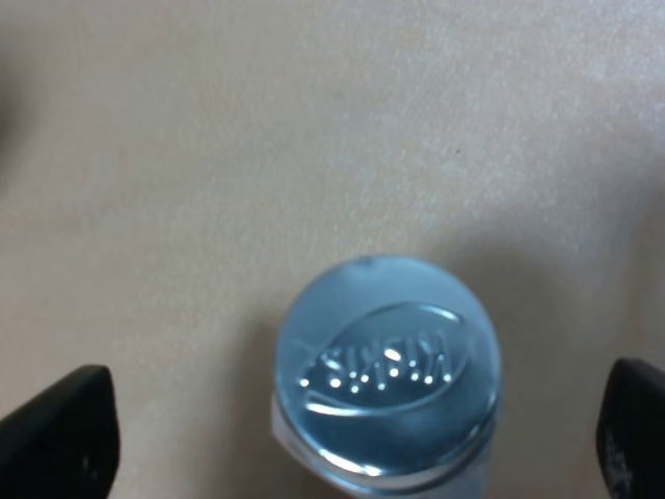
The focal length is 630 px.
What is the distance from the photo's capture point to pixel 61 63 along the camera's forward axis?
25.4 centimetres

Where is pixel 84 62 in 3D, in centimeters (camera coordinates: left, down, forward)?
(9.7, -7.2, 25.2)

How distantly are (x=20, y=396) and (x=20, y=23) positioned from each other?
168 mm

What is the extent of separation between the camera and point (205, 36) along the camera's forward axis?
248 mm

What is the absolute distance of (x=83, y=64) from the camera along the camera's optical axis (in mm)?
251

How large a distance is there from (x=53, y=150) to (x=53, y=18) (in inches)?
2.90

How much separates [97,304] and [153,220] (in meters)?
0.032

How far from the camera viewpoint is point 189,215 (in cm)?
20.8

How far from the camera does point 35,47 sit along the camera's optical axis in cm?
26.2

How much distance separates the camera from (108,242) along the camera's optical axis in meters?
0.207

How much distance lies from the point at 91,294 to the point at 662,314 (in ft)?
0.539

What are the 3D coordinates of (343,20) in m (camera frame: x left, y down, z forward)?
(-0.005, -0.085, 0.240)

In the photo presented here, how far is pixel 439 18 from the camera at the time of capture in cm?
23.5

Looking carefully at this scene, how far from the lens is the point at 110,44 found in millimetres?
255

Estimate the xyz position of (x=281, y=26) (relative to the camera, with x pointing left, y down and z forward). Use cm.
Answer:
(1.9, -8.4, 24.4)

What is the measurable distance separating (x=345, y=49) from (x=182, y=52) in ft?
0.210

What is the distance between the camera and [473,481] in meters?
0.154

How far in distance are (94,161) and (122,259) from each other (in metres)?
0.045
